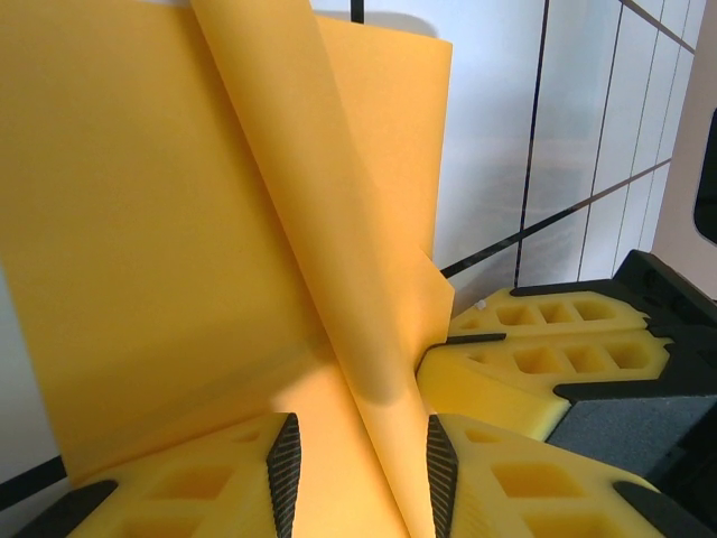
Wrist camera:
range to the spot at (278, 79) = 6.4cm.
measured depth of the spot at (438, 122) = 11.3cm.
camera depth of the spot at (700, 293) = 14.1cm.
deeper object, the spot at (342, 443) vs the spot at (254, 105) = The spot at (342, 443).
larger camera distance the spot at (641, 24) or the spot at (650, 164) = The spot at (650, 164).
